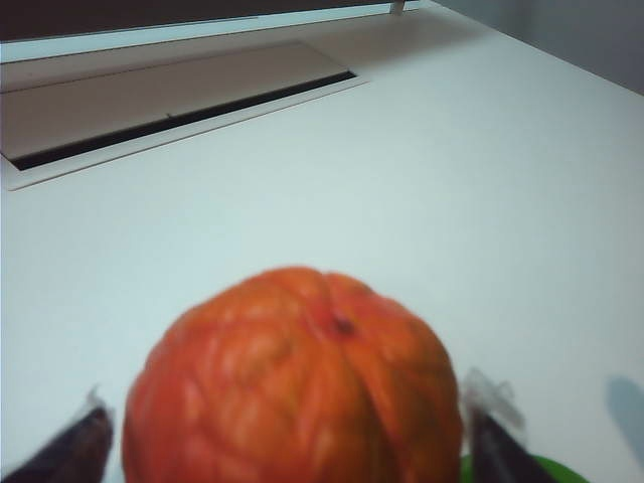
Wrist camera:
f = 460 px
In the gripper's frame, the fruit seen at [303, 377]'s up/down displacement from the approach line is 0.024 meters up.
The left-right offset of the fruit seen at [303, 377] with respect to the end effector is 0.005 meters right.
